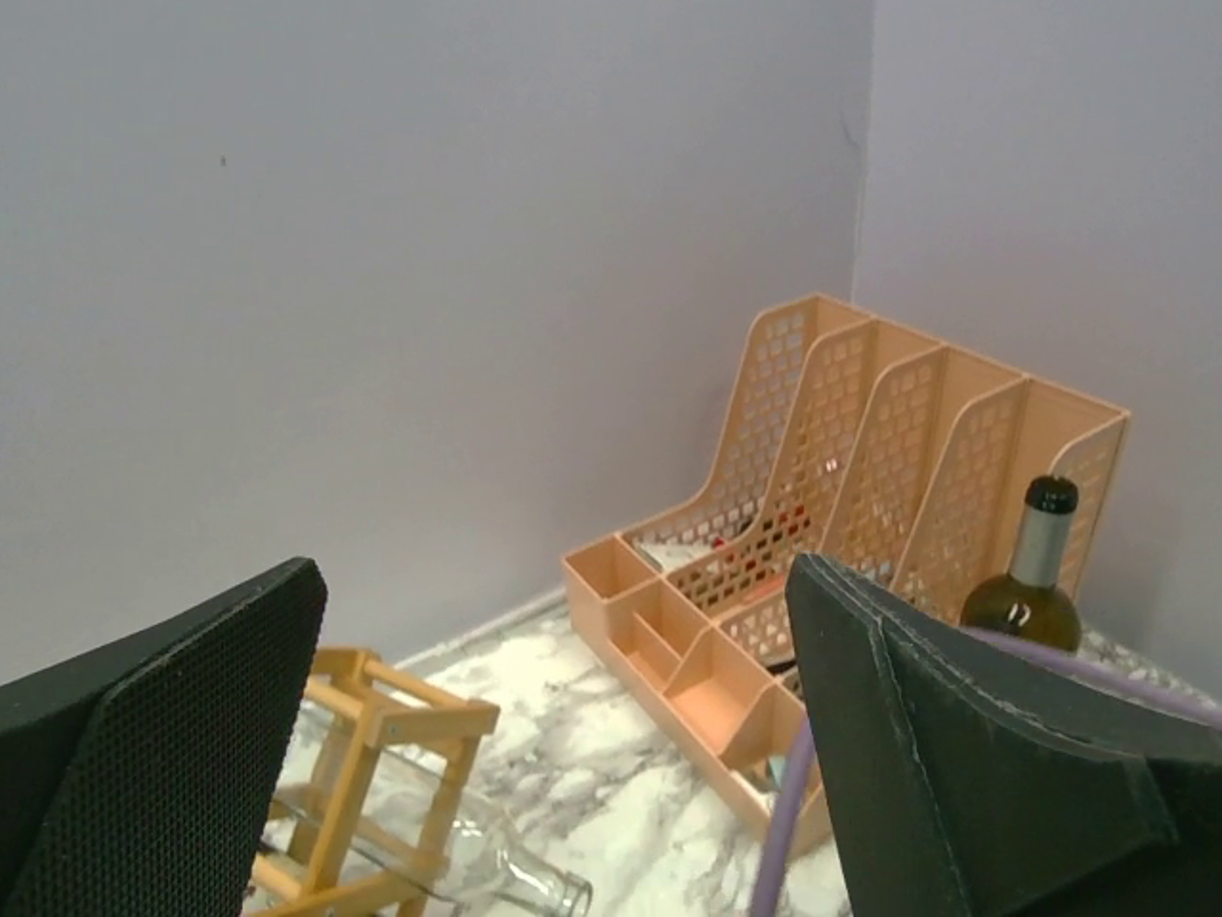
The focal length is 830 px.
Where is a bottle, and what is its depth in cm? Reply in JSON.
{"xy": [1016, 602], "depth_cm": 53.3}
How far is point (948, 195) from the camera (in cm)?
82.0
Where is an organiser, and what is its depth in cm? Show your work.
Location: (892, 434)
Edges: (638, 700), (1013, 368)
Size in the image = √((1013 − 638)² + (700 − 368)²) = 501 px
Real size ≈ 42.2 cm
Depth = focal length × real size / size in the image = 830 × 42.2 / 501 = 69.9 cm
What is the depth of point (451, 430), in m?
0.75
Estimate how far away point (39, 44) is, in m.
0.48
